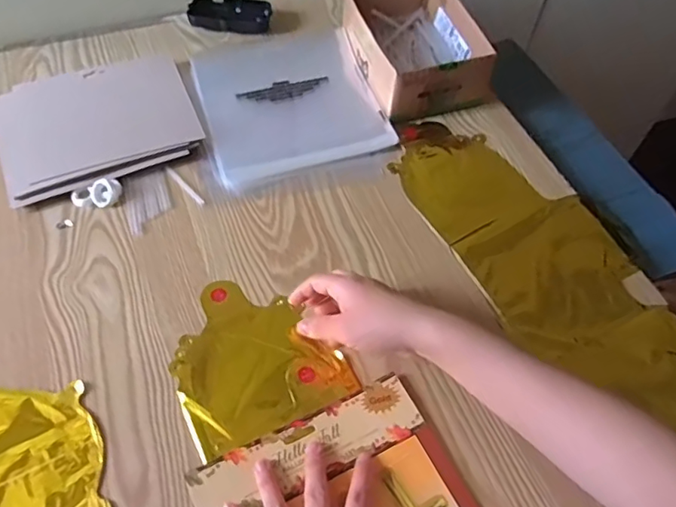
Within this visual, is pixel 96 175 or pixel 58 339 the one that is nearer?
pixel 58 339

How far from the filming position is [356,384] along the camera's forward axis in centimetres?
47.5

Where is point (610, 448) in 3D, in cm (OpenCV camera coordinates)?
(17.8, 12.8, 35.9)

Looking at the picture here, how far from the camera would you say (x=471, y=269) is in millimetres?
551

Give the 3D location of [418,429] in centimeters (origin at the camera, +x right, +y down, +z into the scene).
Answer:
(6.6, 14.7, 45.0)

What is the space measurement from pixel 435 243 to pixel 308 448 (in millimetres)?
249

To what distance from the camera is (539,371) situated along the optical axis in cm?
37.9

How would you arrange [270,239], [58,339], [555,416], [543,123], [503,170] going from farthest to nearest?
[543,123], [503,170], [270,239], [58,339], [555,416]

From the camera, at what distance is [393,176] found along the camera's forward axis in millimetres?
619

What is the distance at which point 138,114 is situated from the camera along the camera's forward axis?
0.651 metres

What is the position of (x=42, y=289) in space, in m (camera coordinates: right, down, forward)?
(-0.289, 0.036, 0.521)

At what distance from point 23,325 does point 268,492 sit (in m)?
0.284

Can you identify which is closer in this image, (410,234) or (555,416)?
(555,416)

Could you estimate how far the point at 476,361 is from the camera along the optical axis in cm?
39.0

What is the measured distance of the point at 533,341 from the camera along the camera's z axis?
1.676 feet

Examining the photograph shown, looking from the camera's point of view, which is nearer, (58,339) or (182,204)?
(58,339)

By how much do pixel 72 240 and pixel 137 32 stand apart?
363 millimetres

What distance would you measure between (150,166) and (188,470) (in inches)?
13.50

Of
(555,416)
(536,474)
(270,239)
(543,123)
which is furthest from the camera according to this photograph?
(543,123)

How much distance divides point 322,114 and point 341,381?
34.8 cm

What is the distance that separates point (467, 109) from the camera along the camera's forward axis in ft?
2.265

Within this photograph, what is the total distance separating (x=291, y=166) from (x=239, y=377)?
0.270 metres

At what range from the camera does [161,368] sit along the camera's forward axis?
477 mm
